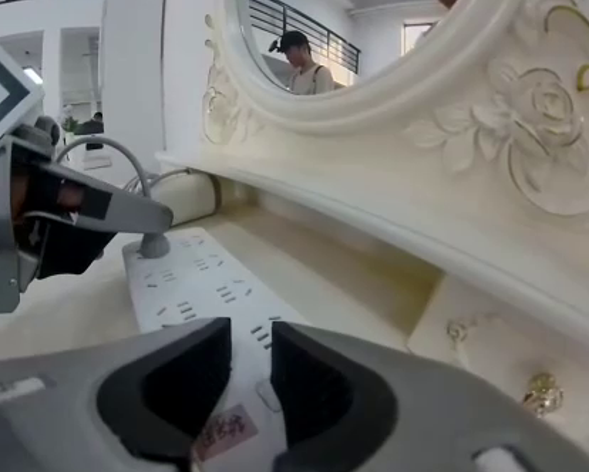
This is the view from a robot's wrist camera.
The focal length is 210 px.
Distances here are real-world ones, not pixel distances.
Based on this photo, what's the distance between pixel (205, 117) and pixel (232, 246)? 368 mm
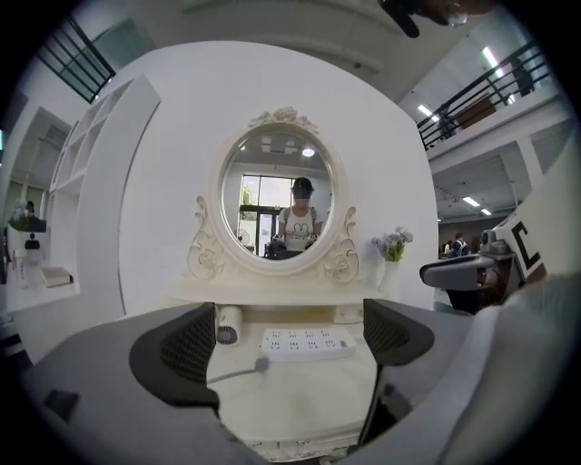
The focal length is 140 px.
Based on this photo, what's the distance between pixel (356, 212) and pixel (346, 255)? 196 mm
